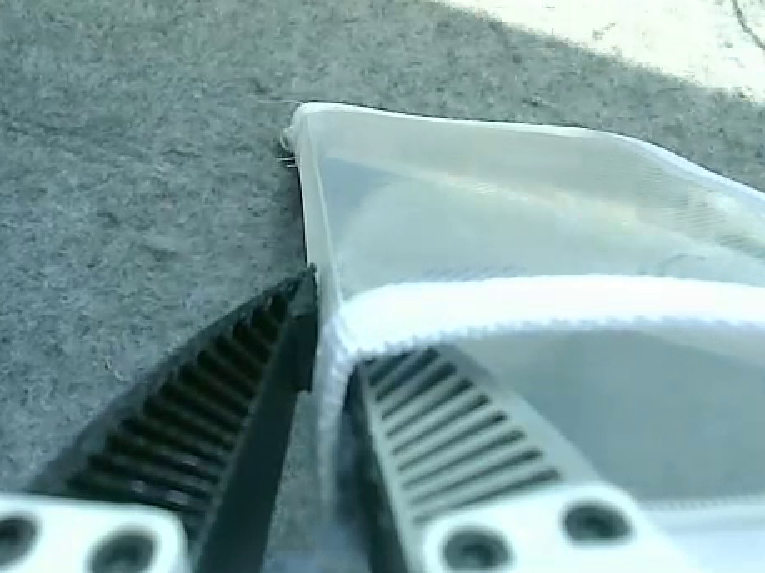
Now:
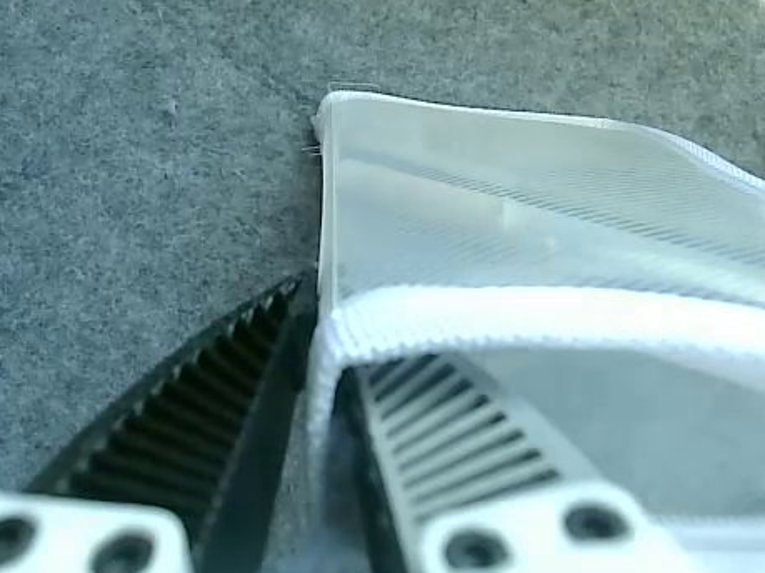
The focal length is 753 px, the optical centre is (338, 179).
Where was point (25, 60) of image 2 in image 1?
out of view
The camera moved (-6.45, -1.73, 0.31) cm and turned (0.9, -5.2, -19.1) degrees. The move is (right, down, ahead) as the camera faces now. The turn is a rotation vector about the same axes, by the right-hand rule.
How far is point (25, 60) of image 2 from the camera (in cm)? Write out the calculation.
Match in image 1: out of view, so can't triangulate
Depth ~ 28.7 cm
